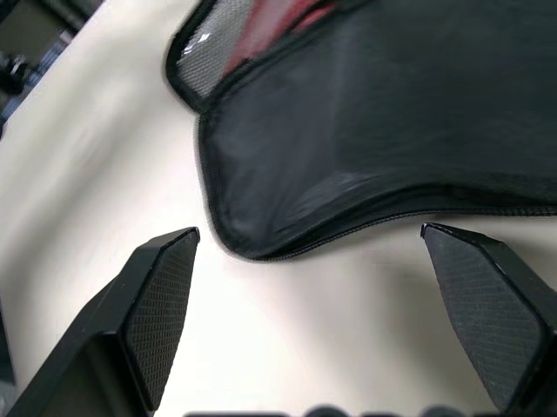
- est. distance the spot at pixel [306, 235] to the spot at pixel [289, 77] (m): 0.10
- the spot at pixel [267, 74] z-depth (m): 0.20
- nearer item, the spot at pixel [306, 235] vs the spot at pixel [151, 270]: spot at pixel [151, 270]
- the spot at pixel [192, 57] → the spot at pixel [495, 213] length (m): 0.24
- distance from camera to the spot at pixel [495, 213] (m): 0.11
- the spot at pixel [358, 352] z distance from camera (m): 0.12
- the spot at pixel [192, 57] distance to camera (m): 0.26
